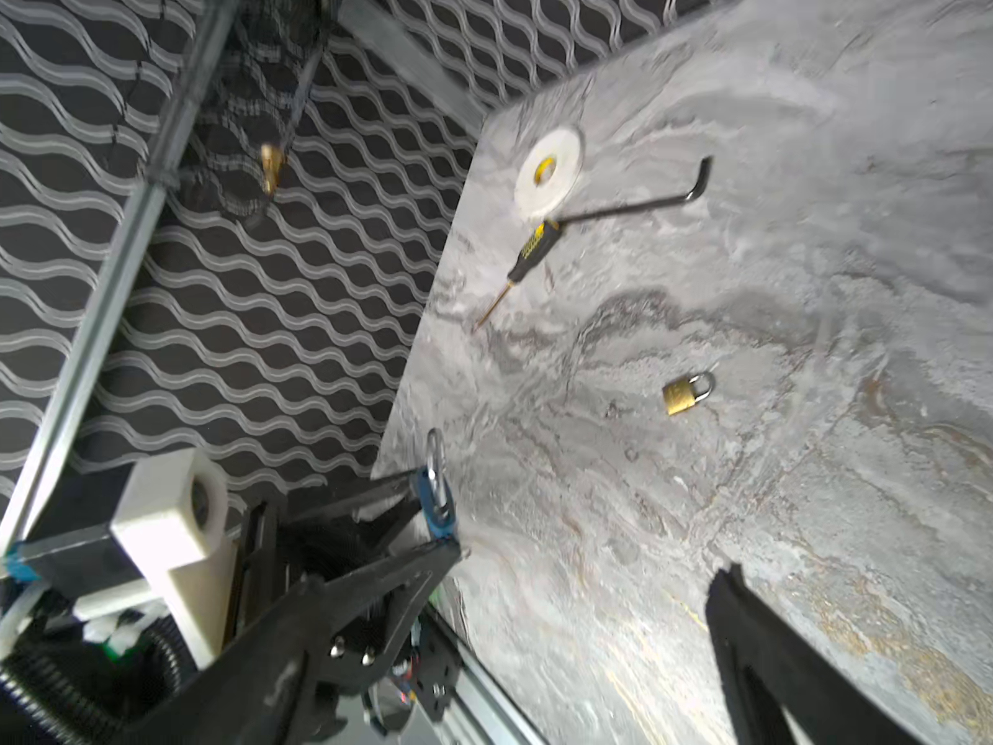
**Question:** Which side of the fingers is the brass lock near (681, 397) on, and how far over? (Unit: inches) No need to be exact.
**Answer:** 6 in to the right

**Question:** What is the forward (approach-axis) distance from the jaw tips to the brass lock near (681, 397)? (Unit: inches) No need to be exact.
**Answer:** About 9 in

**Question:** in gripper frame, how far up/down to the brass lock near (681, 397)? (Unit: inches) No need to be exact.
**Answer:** 4 in down

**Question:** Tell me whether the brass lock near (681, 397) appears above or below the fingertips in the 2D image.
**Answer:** Above

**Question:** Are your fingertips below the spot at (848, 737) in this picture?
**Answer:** No

